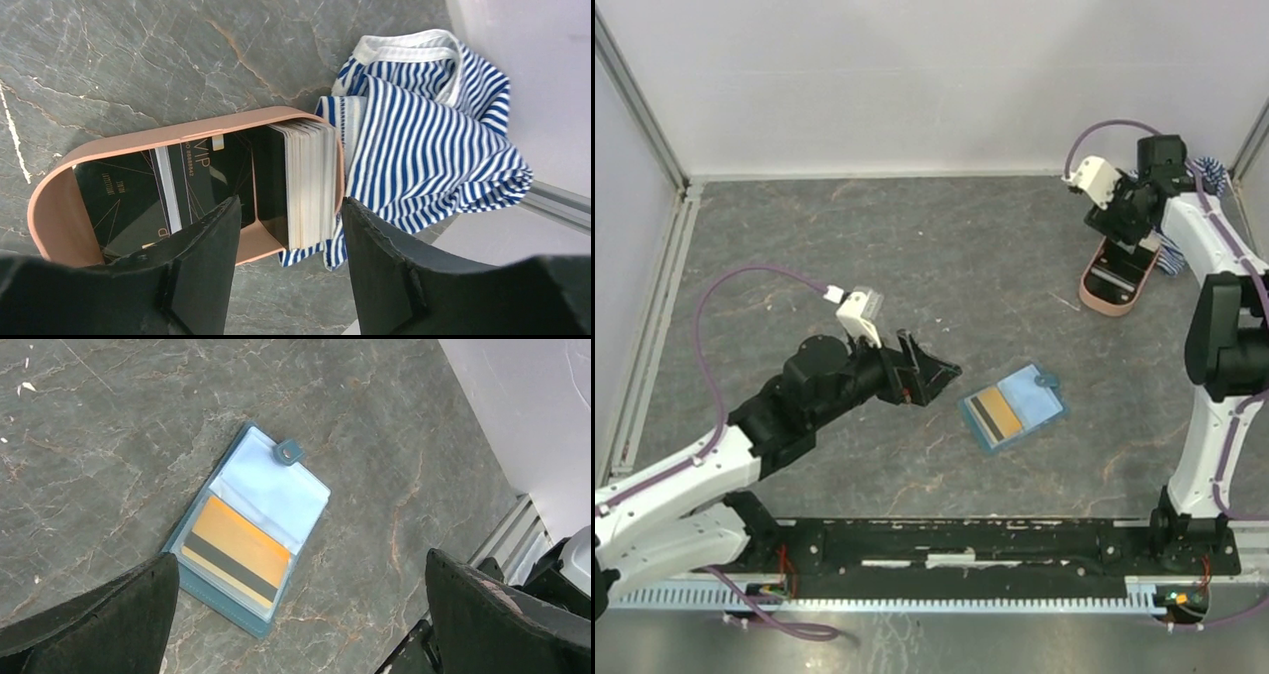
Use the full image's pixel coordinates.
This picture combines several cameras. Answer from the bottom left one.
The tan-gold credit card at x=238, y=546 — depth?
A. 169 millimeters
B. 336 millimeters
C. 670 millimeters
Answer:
B.
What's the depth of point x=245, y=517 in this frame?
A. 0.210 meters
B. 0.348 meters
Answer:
B.
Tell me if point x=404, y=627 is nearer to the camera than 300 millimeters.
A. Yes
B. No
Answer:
B.
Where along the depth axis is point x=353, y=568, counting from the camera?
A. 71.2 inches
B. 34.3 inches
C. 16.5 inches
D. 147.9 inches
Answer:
C.
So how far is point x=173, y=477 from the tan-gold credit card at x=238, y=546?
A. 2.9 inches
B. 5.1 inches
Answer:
A.
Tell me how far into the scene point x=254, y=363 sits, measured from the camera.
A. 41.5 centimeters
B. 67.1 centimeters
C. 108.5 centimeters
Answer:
A.
